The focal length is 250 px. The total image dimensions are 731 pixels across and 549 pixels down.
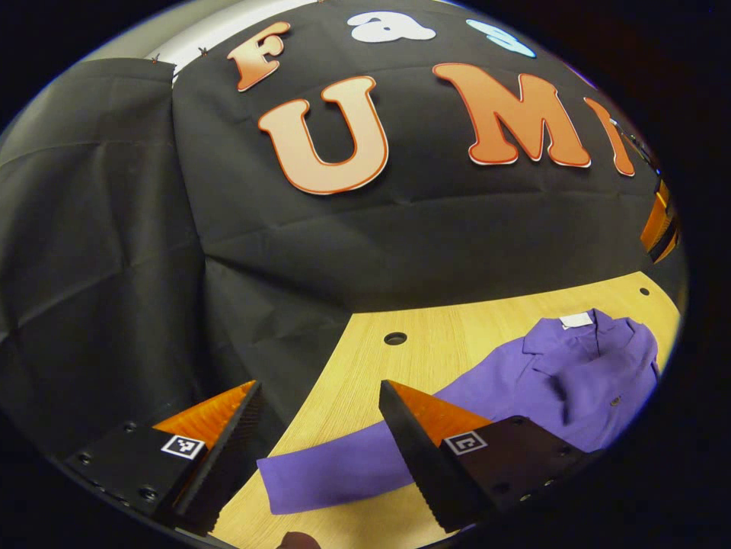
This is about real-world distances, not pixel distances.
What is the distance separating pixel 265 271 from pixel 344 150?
46.5 cm

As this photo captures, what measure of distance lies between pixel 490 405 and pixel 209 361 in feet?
2.542

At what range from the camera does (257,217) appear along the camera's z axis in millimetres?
626

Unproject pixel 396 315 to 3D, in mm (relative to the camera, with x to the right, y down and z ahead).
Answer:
(91, 131, 688)

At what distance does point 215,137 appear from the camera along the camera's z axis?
1.752 feet

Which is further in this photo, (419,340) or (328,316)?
(328,316)

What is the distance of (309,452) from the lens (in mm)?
255

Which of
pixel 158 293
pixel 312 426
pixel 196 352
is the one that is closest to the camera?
pixel 312 426

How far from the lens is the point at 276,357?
70.2cm

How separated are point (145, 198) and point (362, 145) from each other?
618 mm

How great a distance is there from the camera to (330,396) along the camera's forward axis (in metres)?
0.397

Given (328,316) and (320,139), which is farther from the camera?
(328,316)

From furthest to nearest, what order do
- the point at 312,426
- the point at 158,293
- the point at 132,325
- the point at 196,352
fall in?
the point at 196,352, the point at 158,293, the point at 132,325, the point at 312,426

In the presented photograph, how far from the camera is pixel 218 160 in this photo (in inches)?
22.32

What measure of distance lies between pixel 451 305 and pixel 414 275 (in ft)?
0.519

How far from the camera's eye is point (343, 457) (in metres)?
0.246

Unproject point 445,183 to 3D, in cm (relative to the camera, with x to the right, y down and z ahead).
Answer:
(19.3, -23.3, 50.5)

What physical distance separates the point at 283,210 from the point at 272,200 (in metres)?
0.044

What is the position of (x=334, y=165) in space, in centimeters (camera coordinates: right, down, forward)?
(-6.4, -30.4, 53.9)

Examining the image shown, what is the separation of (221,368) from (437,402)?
0.750 metres

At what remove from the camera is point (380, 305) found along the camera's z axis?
0.715 metres

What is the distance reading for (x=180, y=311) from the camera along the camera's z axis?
21.77 inches

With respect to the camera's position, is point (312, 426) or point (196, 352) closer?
point (312, 426)
